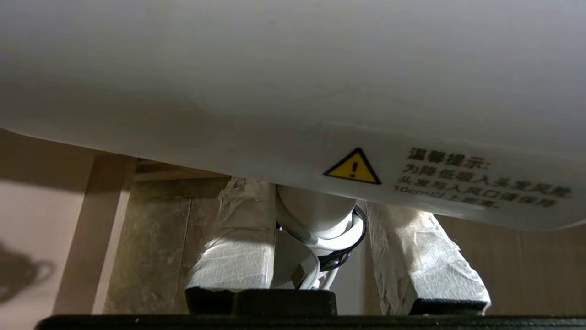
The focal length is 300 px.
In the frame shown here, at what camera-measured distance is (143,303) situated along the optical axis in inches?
23.91

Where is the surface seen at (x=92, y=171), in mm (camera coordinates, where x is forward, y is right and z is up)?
(600, -406, -16)

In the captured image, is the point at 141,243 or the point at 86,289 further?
the point at 141,243

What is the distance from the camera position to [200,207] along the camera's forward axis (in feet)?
1.992

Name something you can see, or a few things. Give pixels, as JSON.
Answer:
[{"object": "white hair dryer", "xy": [293, 82]}]

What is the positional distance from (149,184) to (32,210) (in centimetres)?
21.5

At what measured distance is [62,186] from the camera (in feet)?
1.847

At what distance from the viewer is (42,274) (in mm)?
533

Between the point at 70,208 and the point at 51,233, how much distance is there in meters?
0.051

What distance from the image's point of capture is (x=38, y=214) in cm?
52.8

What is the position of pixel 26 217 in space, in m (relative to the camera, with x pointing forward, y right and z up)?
(0.513, -0.463, -0.095)

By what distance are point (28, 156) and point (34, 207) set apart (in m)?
0.091

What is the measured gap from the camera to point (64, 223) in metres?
0.564

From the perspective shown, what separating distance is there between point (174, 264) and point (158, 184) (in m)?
0.190

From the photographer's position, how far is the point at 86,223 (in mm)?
568

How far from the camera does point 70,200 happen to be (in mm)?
573
